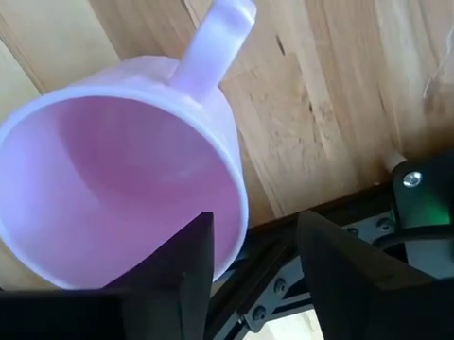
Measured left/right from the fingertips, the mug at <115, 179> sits 7.4 centimetres to the left.
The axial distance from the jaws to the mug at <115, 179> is 6.3 centimetres.
